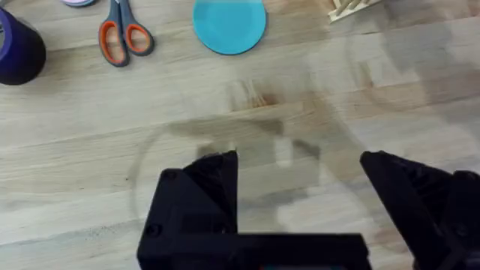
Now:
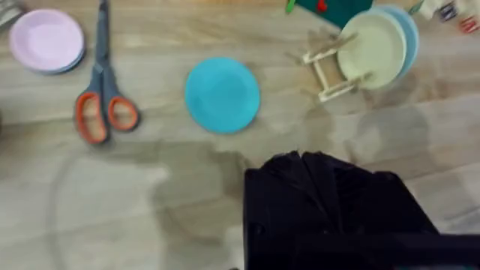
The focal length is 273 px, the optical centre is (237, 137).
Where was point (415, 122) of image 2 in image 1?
[450, 41]
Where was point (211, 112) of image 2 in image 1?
[218, 36]
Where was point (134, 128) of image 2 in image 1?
[149, 52]
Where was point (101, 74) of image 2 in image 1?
[119, 4]
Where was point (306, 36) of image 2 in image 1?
out of view
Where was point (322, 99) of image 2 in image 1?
[333, 18]
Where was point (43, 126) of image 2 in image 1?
[77, 52]
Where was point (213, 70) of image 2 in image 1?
out of view
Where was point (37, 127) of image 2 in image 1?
[72, 53]
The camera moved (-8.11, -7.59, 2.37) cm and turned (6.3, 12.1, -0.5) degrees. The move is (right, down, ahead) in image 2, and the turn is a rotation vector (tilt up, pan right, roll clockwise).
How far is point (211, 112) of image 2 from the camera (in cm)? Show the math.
In image 1: (218, 36)
Lens distortion: small
With the camera's turn undone = (218, 36) rotated by (-6.3, -12.1, 0.5) degrees = (161, 66)
Parallax in x = 161 - 211 = -50 px
Pixels from centre = 161 - 237 = -76 px
Depth = (focal length · move right - pixels from centre · move ahead) / parallax = (273 · (-8.11) - (-76) · 2.37) / (-50) = (-2214.03 - (-180.12)) / (-50) = -2033.91 / (-50) = 40.7 cm
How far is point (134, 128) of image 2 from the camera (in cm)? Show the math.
In image 1: (149, 52)
Lens distortion: small
With the camera's turn undone = (149, 52) rotated by (-6.3, -12.1, 0.5) degrees = (84, 77)
Parallax in y = 77 - 128 = -51 px
Pixels from centre = 77 - 137 = -60 px
Depth = (focal length · move down - pixels from centre · move ahead) / parallax = (273 · (-7.59) - (-60) · 2.37) / (-51) = (-2072.07 - (-142.2)) / (-51) = -1929.87 / (-51) = 37.8 cm
